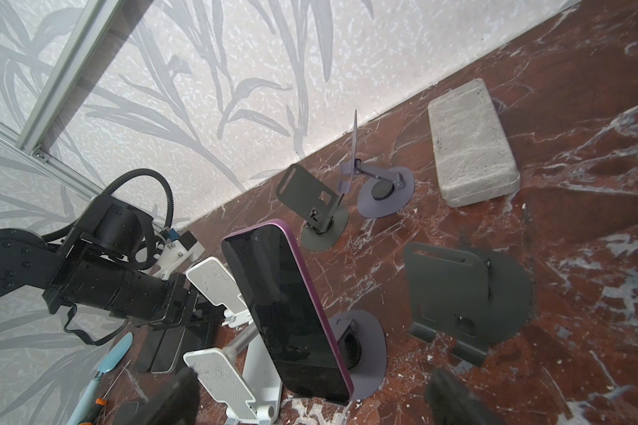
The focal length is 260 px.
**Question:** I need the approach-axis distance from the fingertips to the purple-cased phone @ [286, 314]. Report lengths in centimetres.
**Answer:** ~8.9 centimetres

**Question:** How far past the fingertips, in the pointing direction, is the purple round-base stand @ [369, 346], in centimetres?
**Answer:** ~12.2 centimetres

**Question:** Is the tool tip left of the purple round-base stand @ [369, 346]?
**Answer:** Yes

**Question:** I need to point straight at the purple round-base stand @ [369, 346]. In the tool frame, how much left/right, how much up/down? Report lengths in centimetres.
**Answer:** Right 5.7 centimetres, down 12.3 centimetres

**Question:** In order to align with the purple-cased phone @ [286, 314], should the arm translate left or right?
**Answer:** Left

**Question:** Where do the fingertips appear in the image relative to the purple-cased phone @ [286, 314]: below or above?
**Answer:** Below

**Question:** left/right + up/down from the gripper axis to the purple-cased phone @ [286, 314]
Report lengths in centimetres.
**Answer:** Left 2.0 centimetres, down 5.4 centimetres

